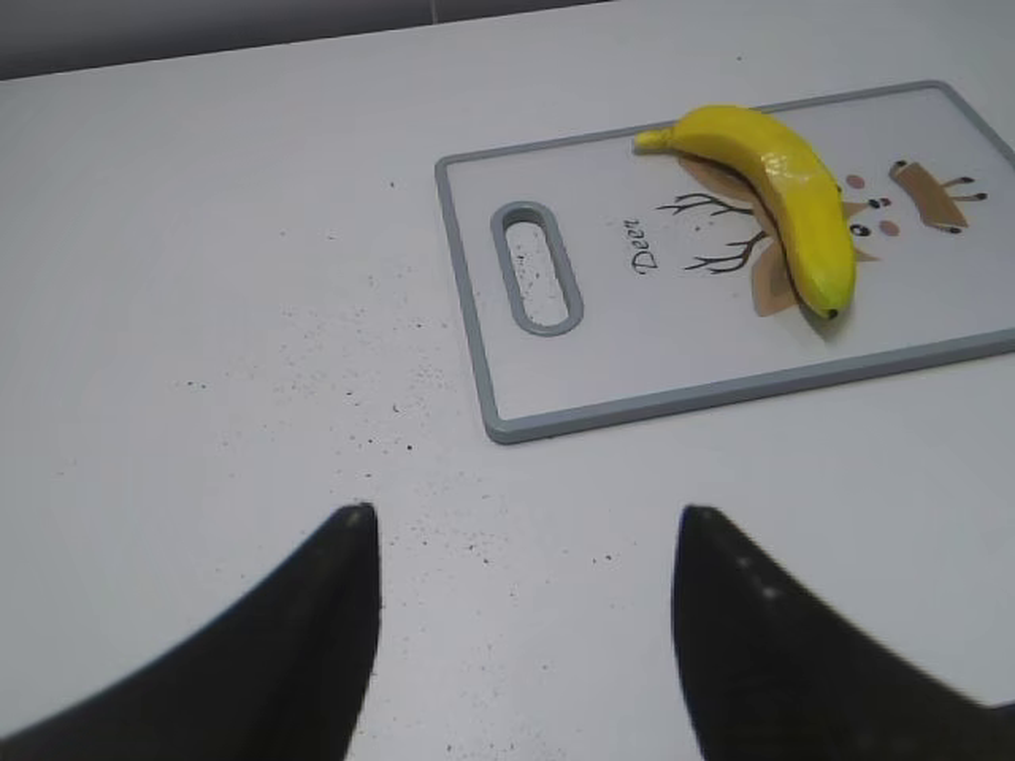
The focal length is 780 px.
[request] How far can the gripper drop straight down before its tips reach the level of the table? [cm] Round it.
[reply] roughly 21 cm
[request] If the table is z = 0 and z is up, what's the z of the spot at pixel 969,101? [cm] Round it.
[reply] roughly 0 cm
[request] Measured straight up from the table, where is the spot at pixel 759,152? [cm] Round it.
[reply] roughly 4 cm
